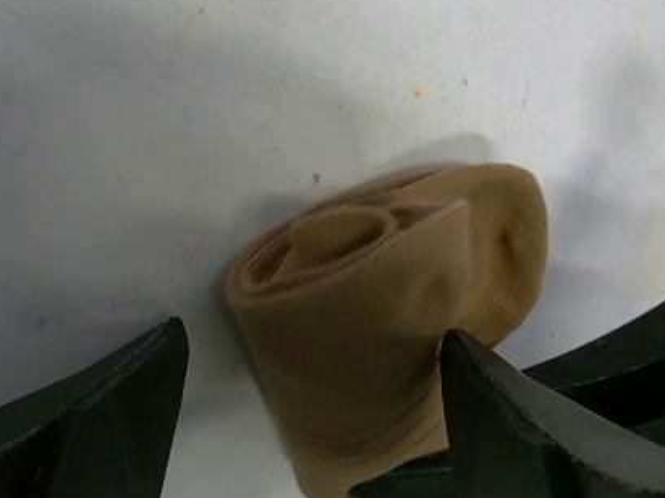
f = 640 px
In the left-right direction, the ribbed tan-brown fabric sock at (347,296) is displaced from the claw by 0.8 centimeters right.
